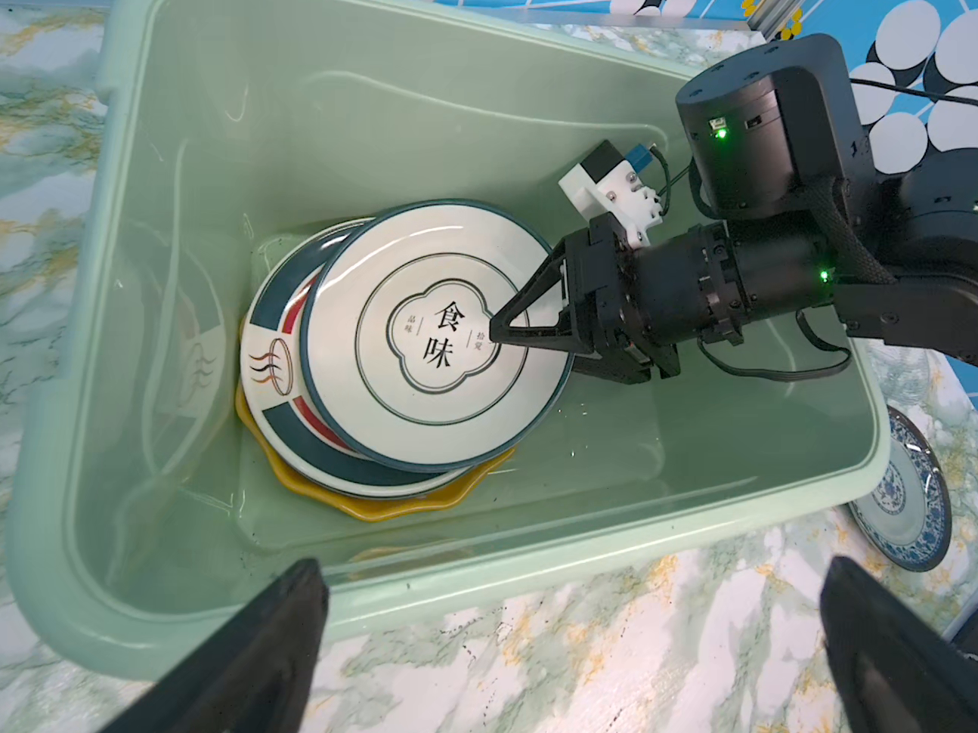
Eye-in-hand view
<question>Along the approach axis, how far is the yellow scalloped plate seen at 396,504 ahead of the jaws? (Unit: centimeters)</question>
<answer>18</answer>
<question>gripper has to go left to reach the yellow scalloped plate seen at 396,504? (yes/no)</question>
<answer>yes</answer>
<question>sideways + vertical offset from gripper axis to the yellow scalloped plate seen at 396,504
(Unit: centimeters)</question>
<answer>left: 11 and down: 18</answer>
